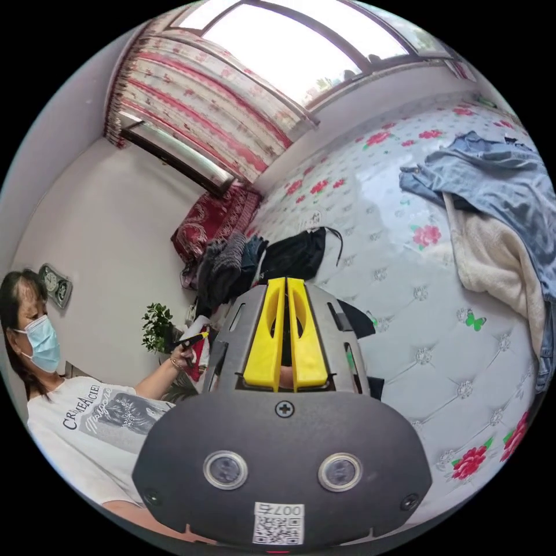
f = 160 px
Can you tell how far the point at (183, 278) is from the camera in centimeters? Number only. 193.6
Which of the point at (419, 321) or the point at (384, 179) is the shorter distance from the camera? point at (419, 321)
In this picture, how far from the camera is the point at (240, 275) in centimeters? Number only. 96.3
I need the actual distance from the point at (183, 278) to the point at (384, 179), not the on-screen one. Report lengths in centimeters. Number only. 226.8
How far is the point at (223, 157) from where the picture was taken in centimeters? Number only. 161.6
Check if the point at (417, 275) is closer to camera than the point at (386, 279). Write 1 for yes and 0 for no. 1
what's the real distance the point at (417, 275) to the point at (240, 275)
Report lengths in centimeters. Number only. 86.6
